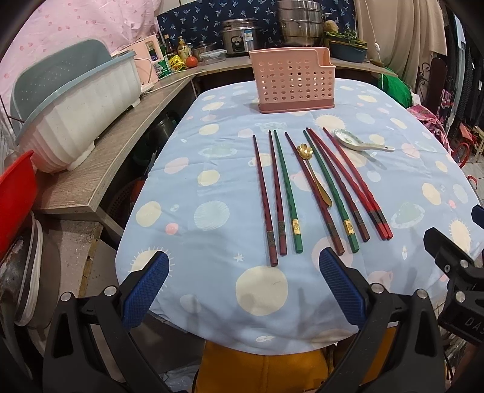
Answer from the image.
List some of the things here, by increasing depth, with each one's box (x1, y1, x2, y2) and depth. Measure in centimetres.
dark red chopstick: [285, 132, 345, 256], 17.3 cm
dark red chopstick: [307, 128, 387, 240], 17.5 cm
dark red chopstick: [312, 136, 370, 242], 17.5 cm
green chopstick: [303, 131, 360, 253], 18.6 cm
dark red chopstick: [253, 135, 278, 267], 19.0 cm
dark red chopstick: [269, 130, 287, 256], 19.2 cm
green chopstick: [274, 130, 303, 253], 19.3 cm
dark red chopstick: [323, 128, 393, 240], 21.5 cm
gold spoon: [297, 143, 332, 207], 27.1 cm
white ceramic spoon: [334, 129, 395, 152], 28.7 cm
pink plastic basket: [250, 47, 335, 113], 32.5 cm
red tomato: [185, 56, 198, 68], 85.7 cm

